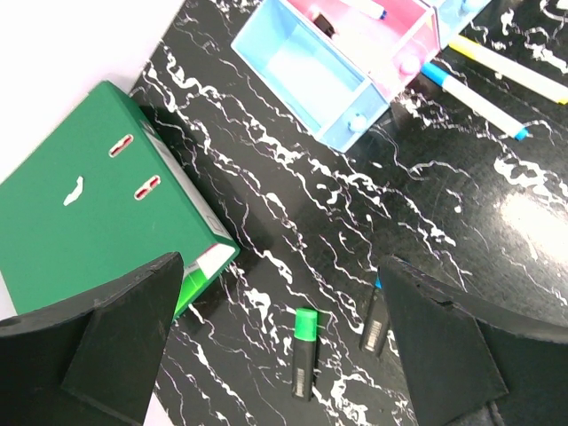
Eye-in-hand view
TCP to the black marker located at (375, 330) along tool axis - 6.2 cm
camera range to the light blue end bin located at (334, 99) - 40.9 cm
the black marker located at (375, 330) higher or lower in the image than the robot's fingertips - lower
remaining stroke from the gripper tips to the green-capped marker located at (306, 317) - 8.7 cm
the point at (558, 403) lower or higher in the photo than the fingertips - lower
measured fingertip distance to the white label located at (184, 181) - 33.8 cm
